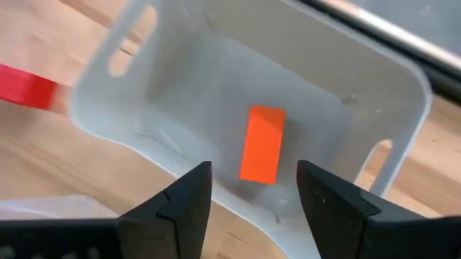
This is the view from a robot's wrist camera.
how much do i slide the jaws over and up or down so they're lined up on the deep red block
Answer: 19.6 centimeters left / 1.5 centimeters up
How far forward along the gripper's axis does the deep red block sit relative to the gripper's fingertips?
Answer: Roughly 10.5 centimeters
